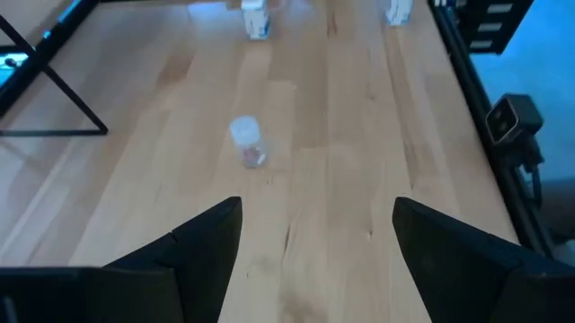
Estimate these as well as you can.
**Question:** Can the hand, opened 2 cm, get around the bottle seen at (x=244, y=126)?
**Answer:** No

